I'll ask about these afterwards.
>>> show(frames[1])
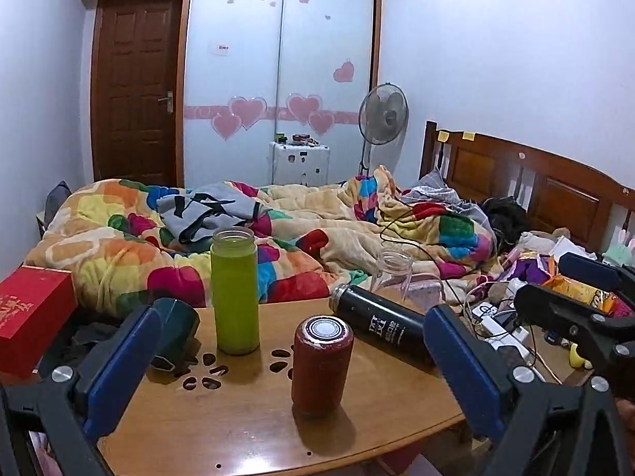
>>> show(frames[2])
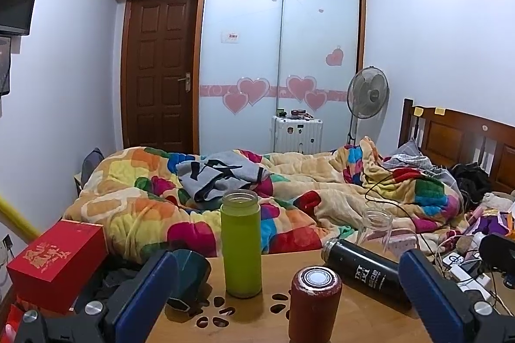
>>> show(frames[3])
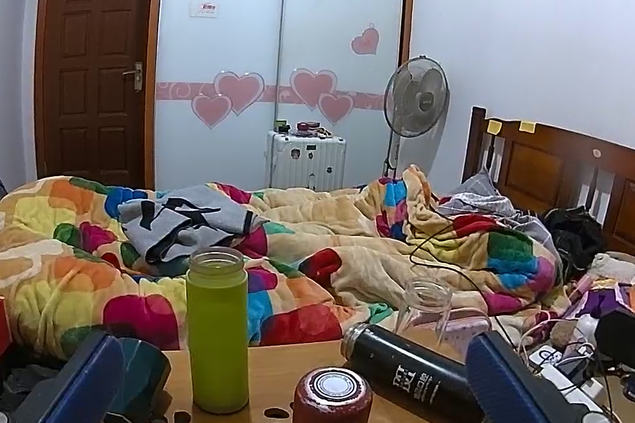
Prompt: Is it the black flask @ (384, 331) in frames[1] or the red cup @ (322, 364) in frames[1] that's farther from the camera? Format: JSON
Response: {"estimate": "black flask"}

